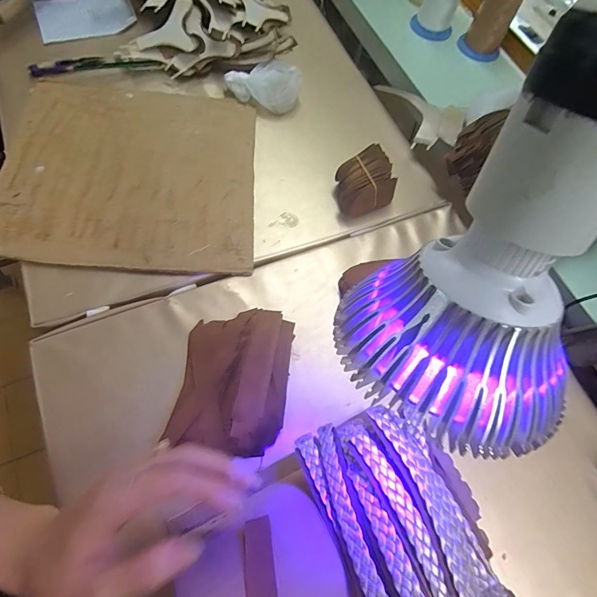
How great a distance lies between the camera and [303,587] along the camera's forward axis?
0.243 metres

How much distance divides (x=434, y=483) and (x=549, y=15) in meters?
0.779

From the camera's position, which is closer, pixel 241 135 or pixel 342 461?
pixel 342 461

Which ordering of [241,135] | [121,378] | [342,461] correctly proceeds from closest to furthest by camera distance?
[342,461] < [121,378] < [241,135]

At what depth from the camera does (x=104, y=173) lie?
1.582 feet

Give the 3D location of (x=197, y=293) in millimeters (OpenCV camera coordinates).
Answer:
(-114, -6, 435)

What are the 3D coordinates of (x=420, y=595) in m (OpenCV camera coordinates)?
(0.068, 0.166, 0.217)

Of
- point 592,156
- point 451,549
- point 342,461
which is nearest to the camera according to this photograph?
point 592,156

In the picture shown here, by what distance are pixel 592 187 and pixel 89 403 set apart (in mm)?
396

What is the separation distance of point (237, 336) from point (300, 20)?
57.7 centimetres

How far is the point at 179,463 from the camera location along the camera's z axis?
0.789ft

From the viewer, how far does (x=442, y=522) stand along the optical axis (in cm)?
23.0

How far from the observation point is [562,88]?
0.094m

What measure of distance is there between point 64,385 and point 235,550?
22.7cm

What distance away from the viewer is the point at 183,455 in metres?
0.245

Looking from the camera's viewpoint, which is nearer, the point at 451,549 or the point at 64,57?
the point at 451,549

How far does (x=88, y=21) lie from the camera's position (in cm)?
57.0

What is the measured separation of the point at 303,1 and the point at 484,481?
0.743m

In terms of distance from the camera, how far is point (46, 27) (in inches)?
22.11

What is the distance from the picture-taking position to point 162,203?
18.70 inches

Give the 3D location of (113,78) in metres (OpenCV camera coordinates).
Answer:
(-0.260, -0.309, 0.546)

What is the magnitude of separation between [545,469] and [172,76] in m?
0.665

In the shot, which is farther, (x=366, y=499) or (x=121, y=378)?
(x=121, y=378)
